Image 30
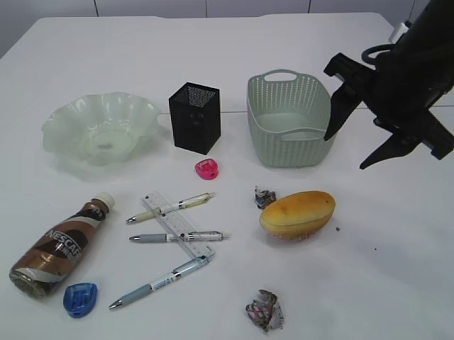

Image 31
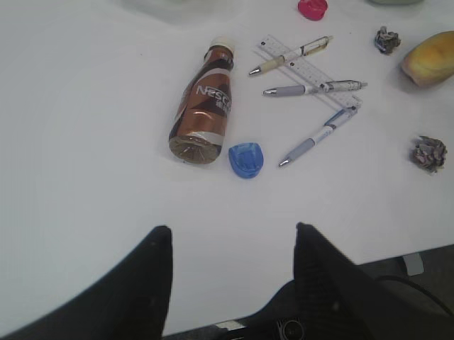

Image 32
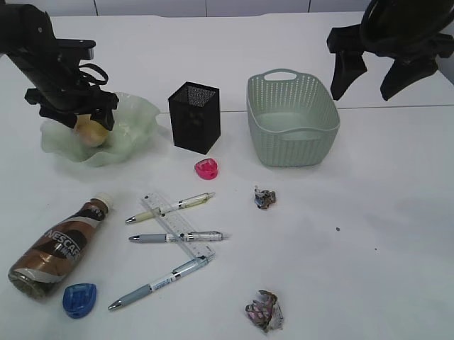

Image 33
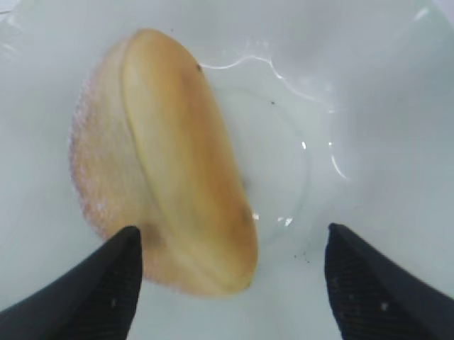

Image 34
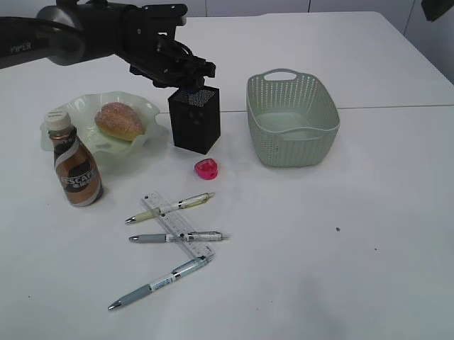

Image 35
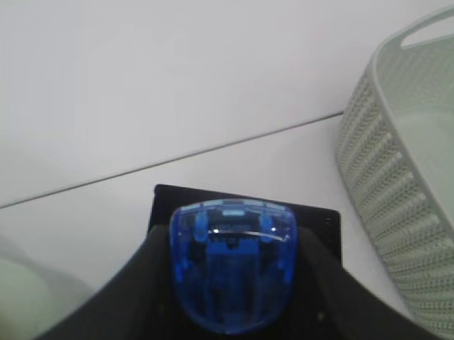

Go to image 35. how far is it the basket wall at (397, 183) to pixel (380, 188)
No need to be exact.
Approximately 17 mm
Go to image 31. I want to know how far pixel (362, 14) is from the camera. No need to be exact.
Approximately 553 mm
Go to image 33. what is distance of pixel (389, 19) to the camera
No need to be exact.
Approximately 160 mm
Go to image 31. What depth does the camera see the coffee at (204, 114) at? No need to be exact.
Approximately 365 mm
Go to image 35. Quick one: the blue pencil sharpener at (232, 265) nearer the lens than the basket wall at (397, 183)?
Yep
